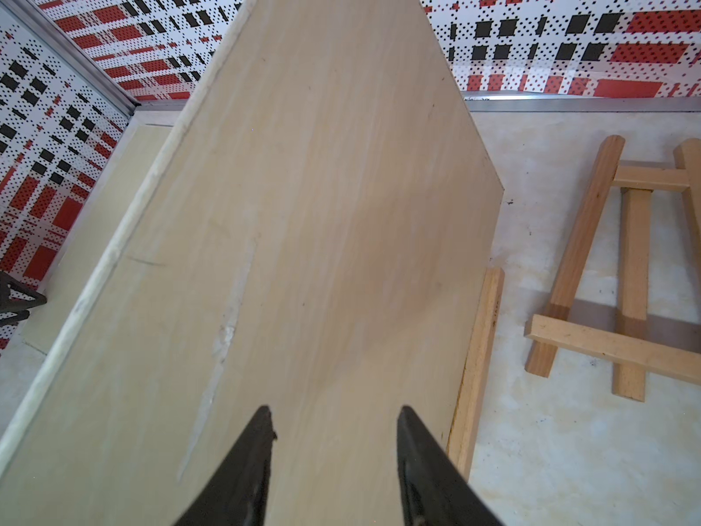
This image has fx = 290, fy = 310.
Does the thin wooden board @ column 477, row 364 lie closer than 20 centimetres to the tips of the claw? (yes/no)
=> No.
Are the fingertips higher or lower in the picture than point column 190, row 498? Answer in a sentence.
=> The fingertips are higher in the picture.
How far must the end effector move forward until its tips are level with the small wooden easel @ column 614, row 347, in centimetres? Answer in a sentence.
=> In the pointing direction, the distance still to close between the jaws and the small wooden easel @ column 614, row 347 is 14.5 centimetres.
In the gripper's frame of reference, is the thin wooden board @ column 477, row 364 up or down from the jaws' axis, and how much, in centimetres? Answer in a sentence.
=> In the gripper's own frame, the vertical correction needed to align with the thin wooden board @ column 477, row 364 is 13.2 centimetres down.
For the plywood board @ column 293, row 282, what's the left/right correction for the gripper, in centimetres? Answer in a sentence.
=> Measured sideways from the fingers, the position of the plywood board @ column 293, row 282 is 1.9 centimetres left.
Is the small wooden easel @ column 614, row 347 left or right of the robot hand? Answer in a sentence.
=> With respect to the fingers, the small wooden easel @ column 614, row 347 is located on the right.
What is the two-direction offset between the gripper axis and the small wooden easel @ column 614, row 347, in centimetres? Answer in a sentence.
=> The alignment correction needed for the small wooden easel @ column 614, row 347 in the gripper's frame is 25.7 centimetres right and 9.9 centimetres down.
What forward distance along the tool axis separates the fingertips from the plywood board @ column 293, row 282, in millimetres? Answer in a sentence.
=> The forward distance from the fingertips along the gripper's axis to the plywood board @ column 293, row 282 is 61 millimetres.
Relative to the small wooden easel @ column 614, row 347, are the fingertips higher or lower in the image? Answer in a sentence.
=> The fingertips are lower in the image.
